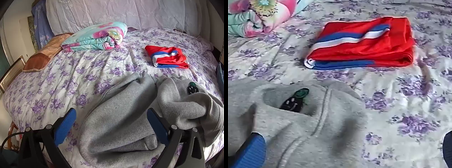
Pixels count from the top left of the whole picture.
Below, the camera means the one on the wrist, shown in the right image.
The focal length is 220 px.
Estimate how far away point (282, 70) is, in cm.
43.8
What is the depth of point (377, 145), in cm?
26.6
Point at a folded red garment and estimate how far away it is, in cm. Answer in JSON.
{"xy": [365, 43], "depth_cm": 45.1}
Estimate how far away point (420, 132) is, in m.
0.280
